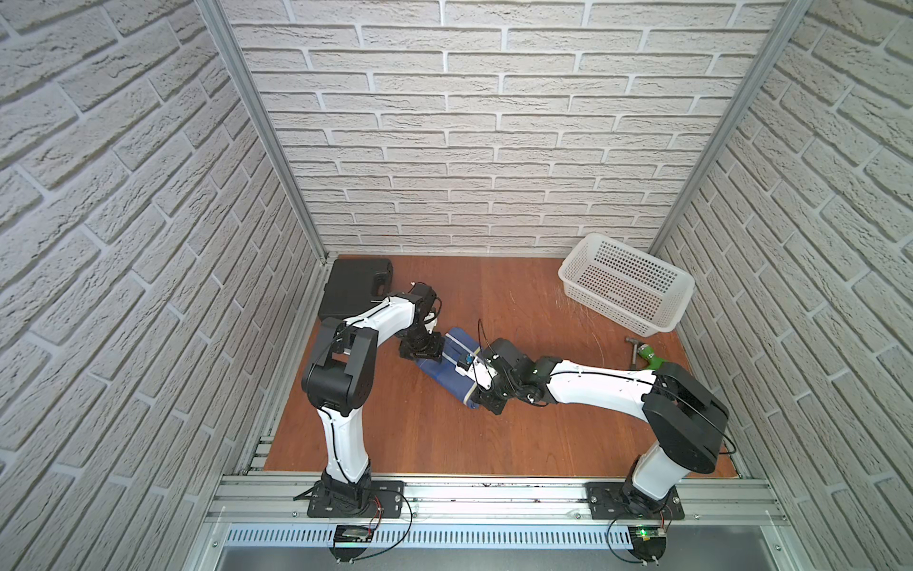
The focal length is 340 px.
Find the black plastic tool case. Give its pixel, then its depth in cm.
(352, 283), 107.1 cm
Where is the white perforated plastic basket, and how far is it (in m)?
(642, 293), 1.120 m
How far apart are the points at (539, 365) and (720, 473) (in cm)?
54.6
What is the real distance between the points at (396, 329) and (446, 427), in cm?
33.3
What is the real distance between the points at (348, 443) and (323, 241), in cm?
83.1
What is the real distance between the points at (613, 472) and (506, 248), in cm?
75.6
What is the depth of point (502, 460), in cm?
81.3
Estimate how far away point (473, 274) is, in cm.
118.0
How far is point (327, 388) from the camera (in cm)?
52.1
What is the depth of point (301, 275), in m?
1.143
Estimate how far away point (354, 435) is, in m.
0.599
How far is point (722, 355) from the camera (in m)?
0.919
